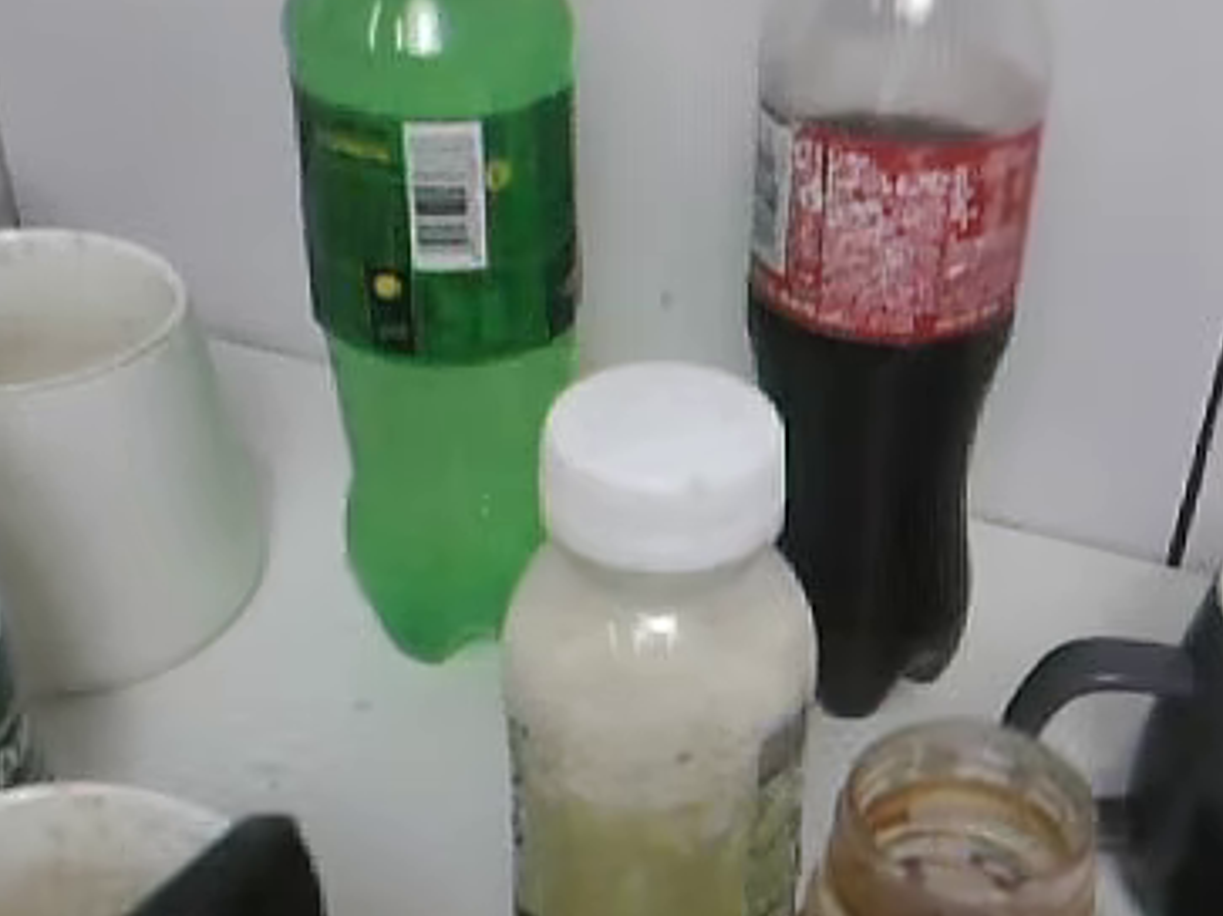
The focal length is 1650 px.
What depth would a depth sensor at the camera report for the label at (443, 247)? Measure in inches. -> About 13.9 inches.
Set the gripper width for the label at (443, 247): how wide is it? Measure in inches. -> Around 2.3 inches across.
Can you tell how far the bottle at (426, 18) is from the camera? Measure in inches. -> Approximately 13.0 inches.
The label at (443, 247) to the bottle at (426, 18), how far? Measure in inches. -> Looks like 1.8 inches.
